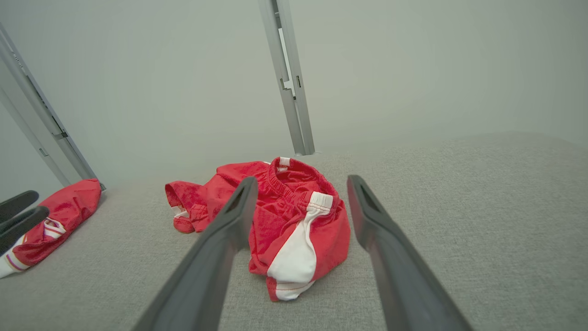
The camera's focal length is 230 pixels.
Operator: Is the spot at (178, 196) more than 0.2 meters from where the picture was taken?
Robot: Yes
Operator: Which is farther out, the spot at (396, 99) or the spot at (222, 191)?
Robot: The spot at (396, 99)
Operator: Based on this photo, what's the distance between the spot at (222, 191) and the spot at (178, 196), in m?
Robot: 0.068 meters
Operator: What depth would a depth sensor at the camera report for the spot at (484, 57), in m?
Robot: 0.591 meters
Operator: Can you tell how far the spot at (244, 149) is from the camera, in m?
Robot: 0.860 meters
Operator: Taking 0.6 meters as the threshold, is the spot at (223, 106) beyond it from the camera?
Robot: Yes
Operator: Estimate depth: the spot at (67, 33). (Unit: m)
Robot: 0.749 meters
